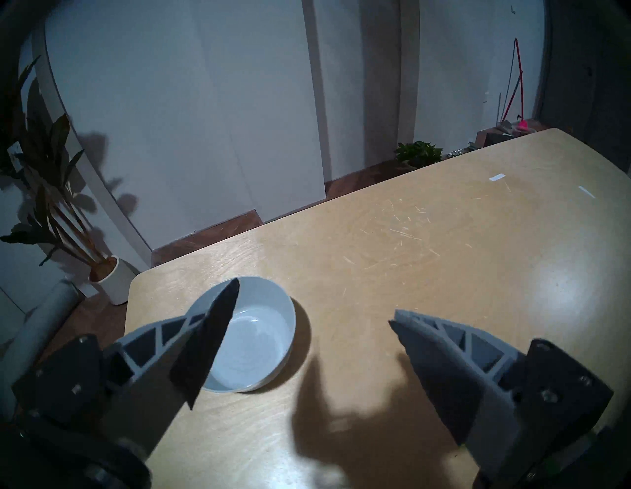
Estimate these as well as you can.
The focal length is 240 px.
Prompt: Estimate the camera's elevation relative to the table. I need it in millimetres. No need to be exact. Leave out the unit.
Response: 249

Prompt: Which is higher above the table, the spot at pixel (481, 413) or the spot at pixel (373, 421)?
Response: spot at pixel (481, 413)

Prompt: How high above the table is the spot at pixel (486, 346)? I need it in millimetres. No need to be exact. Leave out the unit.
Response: 171

